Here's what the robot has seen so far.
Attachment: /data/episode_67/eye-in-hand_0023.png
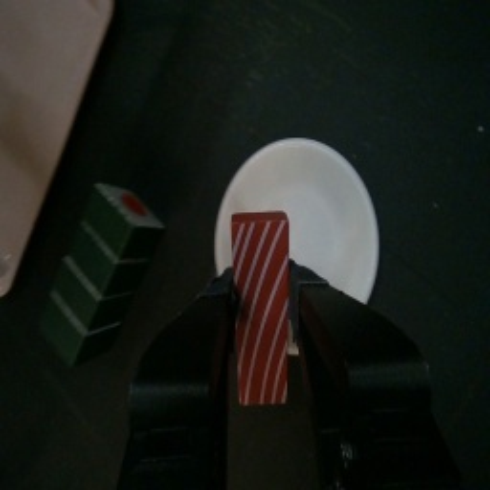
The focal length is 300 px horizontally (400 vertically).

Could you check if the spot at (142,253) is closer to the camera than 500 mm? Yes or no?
Yes.

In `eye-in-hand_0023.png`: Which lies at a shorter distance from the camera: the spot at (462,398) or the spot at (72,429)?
The nearer one is the spot at (462,398).

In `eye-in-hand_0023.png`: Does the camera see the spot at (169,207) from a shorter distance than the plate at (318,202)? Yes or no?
No.

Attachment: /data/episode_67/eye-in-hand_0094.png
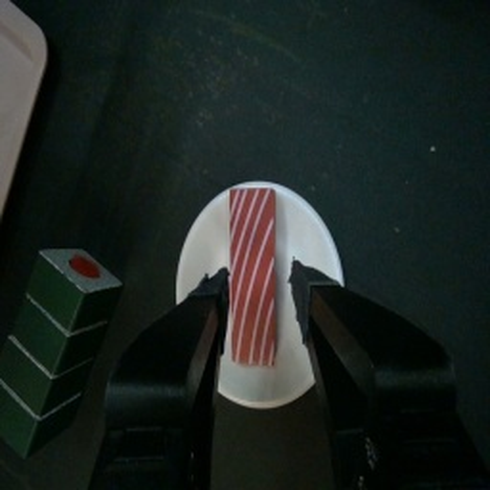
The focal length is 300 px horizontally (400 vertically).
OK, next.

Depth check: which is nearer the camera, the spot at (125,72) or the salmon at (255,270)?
The salmon at (255,270) is closer to the camera.

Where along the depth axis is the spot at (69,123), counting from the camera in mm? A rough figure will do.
The spot at (69,123) sits about 229 mm away.

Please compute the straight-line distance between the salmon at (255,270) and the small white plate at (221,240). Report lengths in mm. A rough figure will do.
My estimate is 32 mm.

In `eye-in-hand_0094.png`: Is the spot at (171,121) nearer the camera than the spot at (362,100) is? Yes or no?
No.

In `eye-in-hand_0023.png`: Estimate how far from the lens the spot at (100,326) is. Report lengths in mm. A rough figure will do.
Depth: 218 mm.

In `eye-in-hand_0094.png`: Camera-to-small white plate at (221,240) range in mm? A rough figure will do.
Approximately 190 mm.

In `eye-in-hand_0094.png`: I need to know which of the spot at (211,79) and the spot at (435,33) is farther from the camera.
The spot at (211,79), I'd say.

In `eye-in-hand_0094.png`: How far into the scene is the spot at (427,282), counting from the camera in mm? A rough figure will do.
Approximately 166 mm.

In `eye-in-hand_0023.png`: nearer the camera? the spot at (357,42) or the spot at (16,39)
Looks like the spot at (357,42).

